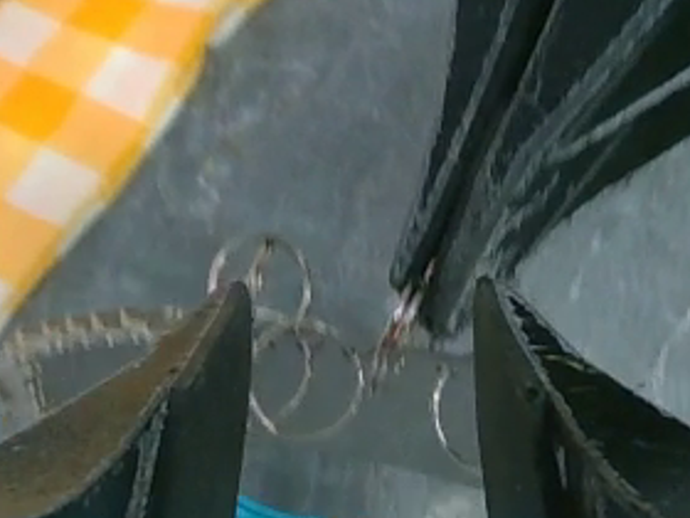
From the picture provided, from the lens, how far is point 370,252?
350mm

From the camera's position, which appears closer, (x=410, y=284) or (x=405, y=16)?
(x=410, y=284)

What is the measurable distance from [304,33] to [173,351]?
291 millimetres

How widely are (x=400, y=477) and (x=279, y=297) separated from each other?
0.074 m

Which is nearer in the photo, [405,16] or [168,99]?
[168,99]

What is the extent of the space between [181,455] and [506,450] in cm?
3.9

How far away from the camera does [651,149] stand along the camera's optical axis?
18.0cm

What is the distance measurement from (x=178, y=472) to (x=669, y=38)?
11.0cm

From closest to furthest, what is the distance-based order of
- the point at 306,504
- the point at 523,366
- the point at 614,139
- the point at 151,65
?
the point at 523,366
the point at 614,139
the point at 306,504
the point at 151,65

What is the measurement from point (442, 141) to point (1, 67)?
25.4 cm

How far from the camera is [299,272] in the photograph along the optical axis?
345mm

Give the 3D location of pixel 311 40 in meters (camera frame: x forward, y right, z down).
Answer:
(0.386, -0.013, -0.088)

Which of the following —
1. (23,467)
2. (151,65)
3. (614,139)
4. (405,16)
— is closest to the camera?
(23,467)

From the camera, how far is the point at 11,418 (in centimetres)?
31.8

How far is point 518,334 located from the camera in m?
0.122

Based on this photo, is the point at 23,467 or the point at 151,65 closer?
the point at 23,467

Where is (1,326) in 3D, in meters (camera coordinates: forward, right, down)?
(0.324, -0.113, 0.022)

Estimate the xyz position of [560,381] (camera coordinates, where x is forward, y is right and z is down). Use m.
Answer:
(0.105, 0.023, 0.013)

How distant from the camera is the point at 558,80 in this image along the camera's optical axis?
0.471 feet

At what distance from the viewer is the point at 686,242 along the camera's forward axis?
36.0 centimetres

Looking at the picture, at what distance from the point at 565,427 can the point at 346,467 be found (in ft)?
0.764

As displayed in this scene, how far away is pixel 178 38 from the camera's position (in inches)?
14.37

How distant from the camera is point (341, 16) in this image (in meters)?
0.392
